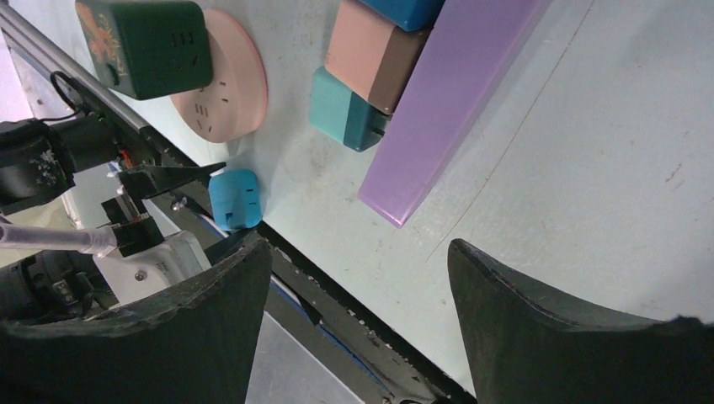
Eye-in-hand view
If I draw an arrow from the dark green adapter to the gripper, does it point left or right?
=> right
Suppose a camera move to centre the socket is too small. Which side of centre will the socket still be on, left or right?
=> left
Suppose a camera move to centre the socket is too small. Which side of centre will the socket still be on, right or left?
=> left
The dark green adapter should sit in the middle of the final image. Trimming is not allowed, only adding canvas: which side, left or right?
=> left
